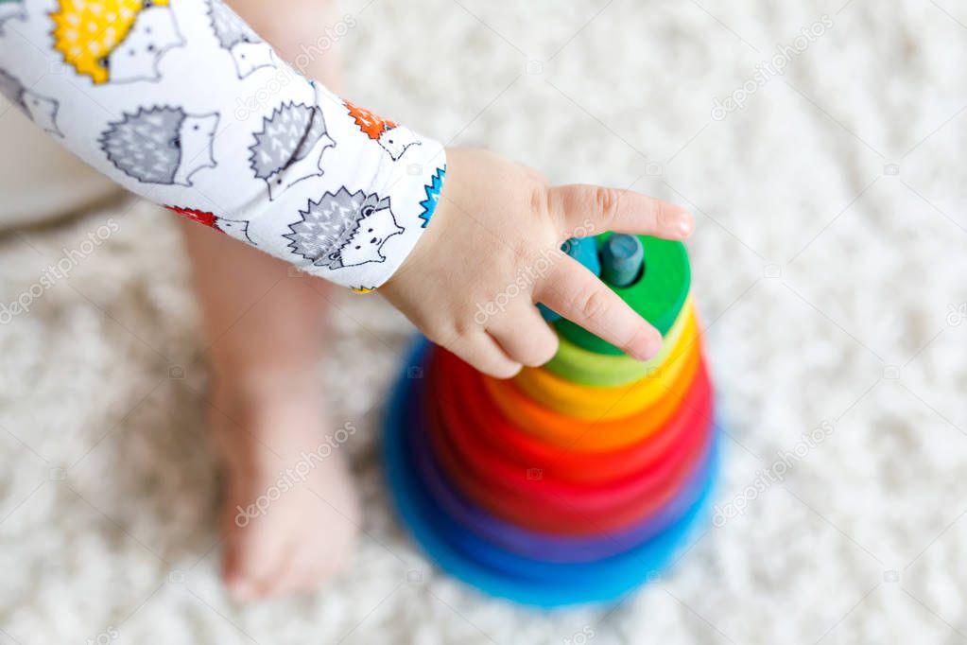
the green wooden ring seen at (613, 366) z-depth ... 50.8 cm
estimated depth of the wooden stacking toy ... 53.1 cm
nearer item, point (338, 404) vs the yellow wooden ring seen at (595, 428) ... the yellow wooden ring seen at (595, 428)
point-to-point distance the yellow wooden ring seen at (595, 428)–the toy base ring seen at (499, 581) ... 7.9 cm
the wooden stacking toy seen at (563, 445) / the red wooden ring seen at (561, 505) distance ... 2.3 cm
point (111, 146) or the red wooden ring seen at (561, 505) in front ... point (111, 146)
